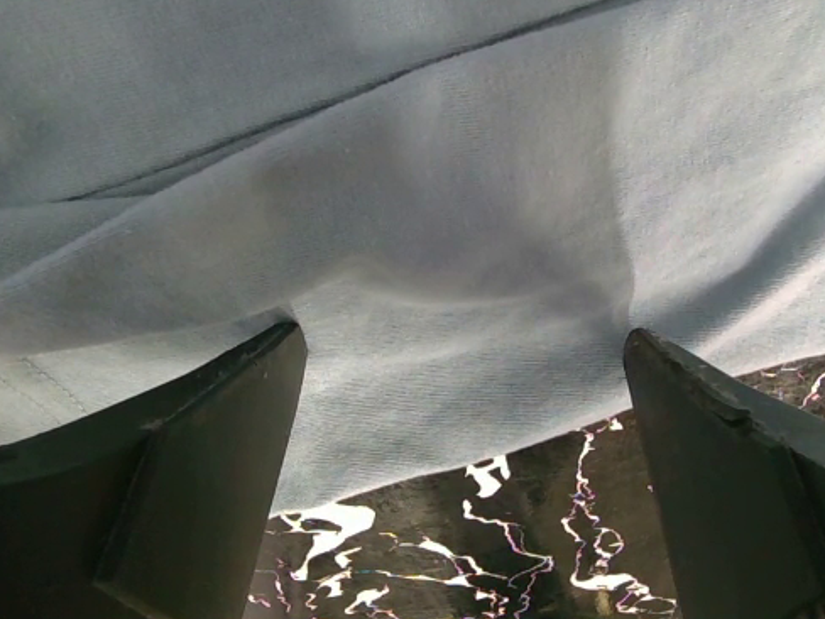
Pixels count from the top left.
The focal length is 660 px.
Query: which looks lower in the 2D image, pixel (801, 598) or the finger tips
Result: pixel (801, 598)
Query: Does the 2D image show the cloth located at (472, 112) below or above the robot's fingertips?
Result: above
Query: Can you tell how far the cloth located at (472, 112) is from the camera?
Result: 0.12 metres
